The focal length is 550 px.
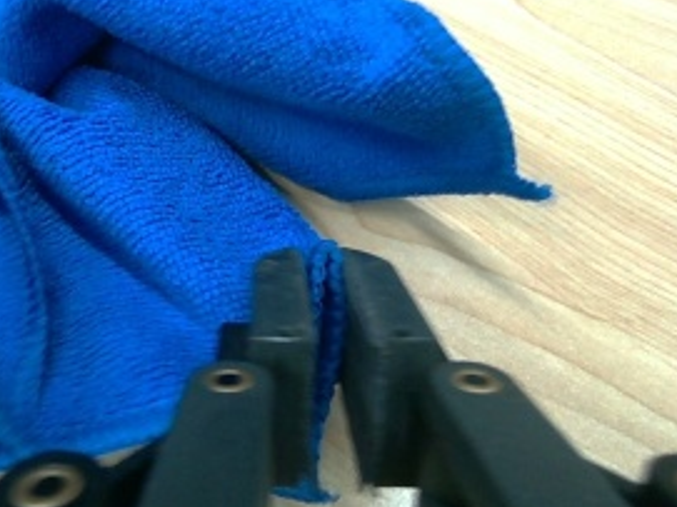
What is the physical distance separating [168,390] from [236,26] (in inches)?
2.68

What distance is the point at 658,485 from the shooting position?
5.6 cm

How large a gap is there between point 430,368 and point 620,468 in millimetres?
71

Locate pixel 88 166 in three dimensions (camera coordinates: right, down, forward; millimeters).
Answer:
(-54, -19, 112)

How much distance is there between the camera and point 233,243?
0.356ft

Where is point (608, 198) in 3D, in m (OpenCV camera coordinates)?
(0.071, -0.015, 0.155)

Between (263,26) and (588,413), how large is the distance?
0.105m

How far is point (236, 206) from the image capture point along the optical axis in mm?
115

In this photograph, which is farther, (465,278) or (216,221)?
(465,278)

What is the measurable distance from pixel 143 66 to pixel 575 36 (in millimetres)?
140

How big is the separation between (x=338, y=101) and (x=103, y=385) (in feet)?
0.223

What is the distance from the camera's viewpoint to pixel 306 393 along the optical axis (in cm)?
7.4

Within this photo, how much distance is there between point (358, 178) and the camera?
0.403ft

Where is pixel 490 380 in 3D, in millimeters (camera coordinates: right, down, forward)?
(19, 16, 70)

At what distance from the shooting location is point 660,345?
0.437ft

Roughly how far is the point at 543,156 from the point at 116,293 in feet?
0.399

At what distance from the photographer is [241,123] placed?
12.3cm

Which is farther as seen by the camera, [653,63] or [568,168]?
[653,63]

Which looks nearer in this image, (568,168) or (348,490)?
(348,490)

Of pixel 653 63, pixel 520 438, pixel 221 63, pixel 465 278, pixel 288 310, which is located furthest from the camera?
pixel 653 63

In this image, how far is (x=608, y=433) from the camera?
0.122m

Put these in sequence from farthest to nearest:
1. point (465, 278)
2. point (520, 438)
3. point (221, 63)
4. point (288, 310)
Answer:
point (465, 278) > point (221, 63) > point (288, 310) > point (520, 438)

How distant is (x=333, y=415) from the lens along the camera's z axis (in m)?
0.111
